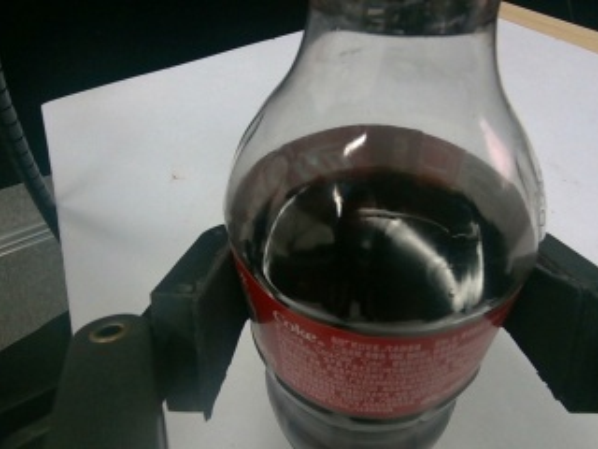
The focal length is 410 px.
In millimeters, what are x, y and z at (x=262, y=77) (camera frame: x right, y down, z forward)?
(-36, -150, 418)

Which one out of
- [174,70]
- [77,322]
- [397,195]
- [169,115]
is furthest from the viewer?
[174,70]

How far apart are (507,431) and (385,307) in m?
0.14

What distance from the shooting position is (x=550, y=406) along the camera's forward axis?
0.16 metres

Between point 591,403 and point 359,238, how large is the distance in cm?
5.7

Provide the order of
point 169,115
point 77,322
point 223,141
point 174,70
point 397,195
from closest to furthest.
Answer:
point 397,195
point 77,322
point 223,141
point 169,115
point 174,70

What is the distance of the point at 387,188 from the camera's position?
0.06 meters

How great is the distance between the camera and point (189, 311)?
2.85 inches

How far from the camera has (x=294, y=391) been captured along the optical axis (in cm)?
8.7

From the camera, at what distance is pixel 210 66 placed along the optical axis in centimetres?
45.5

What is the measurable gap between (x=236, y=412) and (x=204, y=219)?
5.26 inches

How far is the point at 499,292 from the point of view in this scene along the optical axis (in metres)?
0.07

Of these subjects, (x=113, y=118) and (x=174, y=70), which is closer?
(x=113, y=118)

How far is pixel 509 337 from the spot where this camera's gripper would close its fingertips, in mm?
122

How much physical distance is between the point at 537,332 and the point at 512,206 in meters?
0.03

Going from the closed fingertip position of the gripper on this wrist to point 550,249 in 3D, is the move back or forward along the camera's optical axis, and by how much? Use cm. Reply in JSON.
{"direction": "back", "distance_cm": 2.8}

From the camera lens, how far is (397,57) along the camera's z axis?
0.194ft

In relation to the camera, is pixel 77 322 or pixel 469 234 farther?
pixel 77 322

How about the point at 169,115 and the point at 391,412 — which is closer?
the point at 391,412

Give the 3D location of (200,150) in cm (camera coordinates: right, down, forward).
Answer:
(-7.9, -6.0, 34.1)

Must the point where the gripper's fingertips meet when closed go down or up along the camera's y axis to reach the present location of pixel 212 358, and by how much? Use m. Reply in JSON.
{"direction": "down", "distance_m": 0.019}

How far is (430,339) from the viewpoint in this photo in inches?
2.62

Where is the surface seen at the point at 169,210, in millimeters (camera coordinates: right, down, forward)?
(-90, -10, 294)

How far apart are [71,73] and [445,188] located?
0.96 metres

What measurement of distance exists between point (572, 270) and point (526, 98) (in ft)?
1.04

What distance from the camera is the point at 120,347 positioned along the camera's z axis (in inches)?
2.60

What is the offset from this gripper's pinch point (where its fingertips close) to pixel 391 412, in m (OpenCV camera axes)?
(0.000, 0.031, -0.031)
